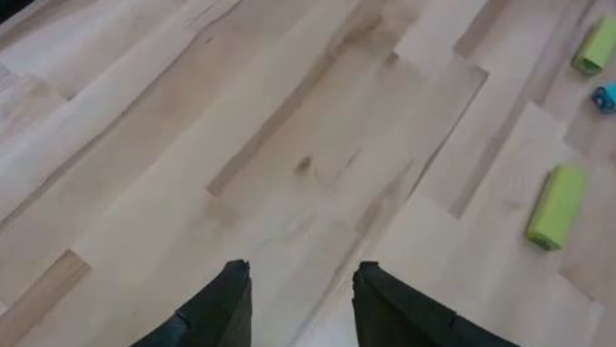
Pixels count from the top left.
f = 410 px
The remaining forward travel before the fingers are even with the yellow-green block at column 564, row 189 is 232 millimeters.
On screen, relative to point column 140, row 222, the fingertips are lower.
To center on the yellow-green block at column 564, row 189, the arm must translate right.
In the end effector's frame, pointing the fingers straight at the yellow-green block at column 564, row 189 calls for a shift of 239 millimeters to the right and 48 millimeters down.
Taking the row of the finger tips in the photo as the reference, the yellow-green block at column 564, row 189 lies above it.
